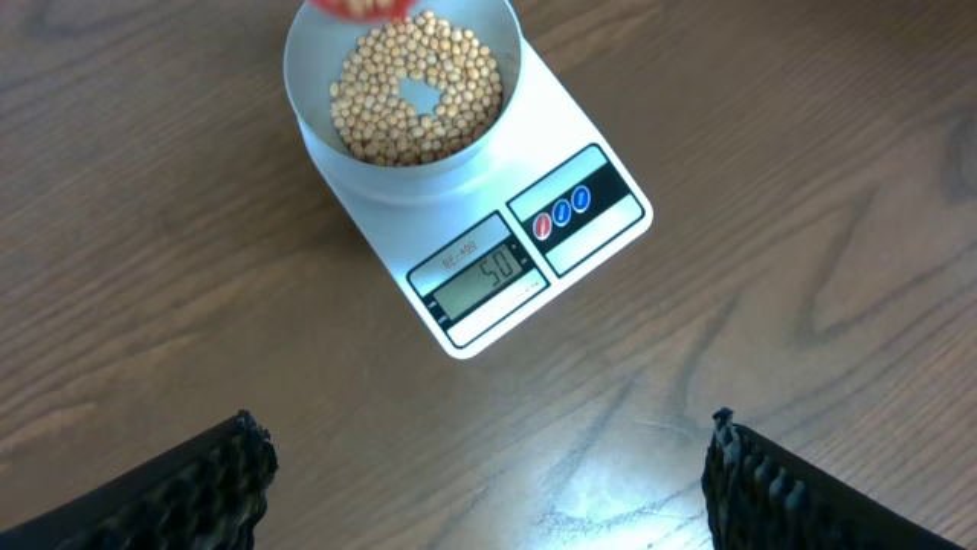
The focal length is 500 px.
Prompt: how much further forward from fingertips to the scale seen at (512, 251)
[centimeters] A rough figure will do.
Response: 20

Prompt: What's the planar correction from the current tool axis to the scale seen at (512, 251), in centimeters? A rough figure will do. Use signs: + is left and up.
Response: [-1, -5]

